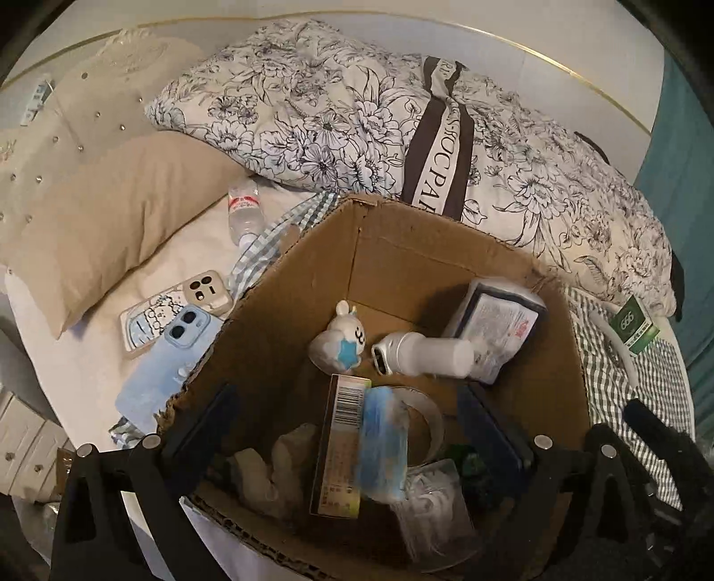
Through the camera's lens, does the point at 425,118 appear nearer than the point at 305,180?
Yes

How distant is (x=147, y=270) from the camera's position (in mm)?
350

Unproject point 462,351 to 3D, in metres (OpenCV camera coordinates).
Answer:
(0.099, 0.039, 0.218)

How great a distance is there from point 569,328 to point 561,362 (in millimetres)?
29

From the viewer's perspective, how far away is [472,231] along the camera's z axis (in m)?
0.232

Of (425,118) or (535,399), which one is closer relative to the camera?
(535,399)

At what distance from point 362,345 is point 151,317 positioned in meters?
0.274

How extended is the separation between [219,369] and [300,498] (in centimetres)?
11.5

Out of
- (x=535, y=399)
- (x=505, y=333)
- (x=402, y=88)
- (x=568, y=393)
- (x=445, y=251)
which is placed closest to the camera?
(x=568, y=393)

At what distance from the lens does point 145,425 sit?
0.676 feet

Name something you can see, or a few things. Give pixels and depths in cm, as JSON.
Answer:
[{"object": "tan pillow", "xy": [120, 223], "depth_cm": 30.1}, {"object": "folded floral quilt", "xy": [357, 111], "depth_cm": 43.6}, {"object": "dark sealed pouch", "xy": [499, 322], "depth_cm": 21.0}, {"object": "white bottle", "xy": [424, 355], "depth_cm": 23.6}, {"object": "small white toy", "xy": [337, 337], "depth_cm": 25.5}, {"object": "barcode", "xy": [348, 404], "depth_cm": 18.2}]

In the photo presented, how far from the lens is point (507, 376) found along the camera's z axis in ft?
0.777

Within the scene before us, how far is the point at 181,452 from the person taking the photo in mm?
63

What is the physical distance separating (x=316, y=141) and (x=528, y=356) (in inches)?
18.77

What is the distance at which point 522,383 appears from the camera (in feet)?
0.684

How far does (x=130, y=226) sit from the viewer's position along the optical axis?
31.4 cm

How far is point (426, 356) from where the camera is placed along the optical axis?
9.23 inches

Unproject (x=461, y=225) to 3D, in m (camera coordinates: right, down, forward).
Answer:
(0.107, -0.075, 0.234)
